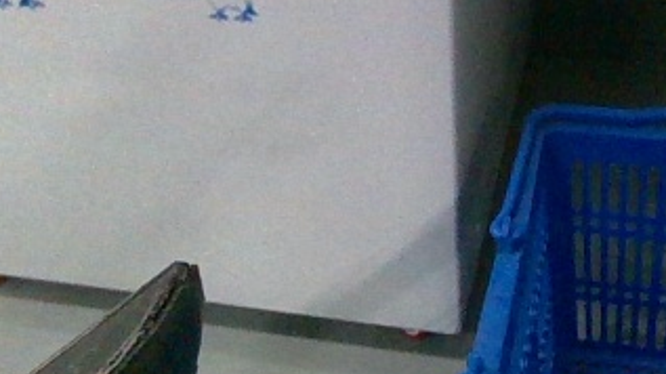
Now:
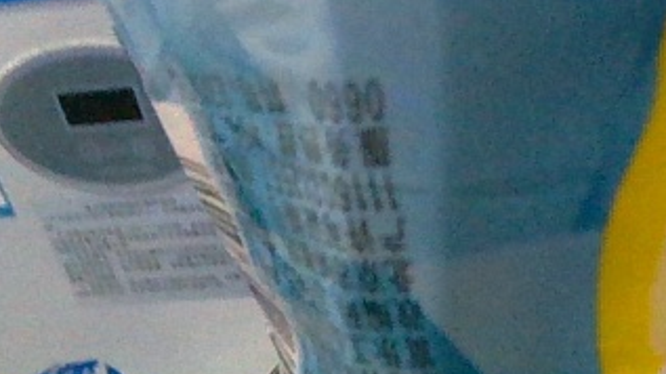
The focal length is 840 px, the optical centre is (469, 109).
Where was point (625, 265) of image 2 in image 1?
out of view
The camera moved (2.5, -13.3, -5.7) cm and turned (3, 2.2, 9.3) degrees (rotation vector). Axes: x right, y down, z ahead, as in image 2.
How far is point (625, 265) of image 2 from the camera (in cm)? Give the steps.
Match in image 1: out of view, so can't triangulate
Depth ≈ 6.2 cm
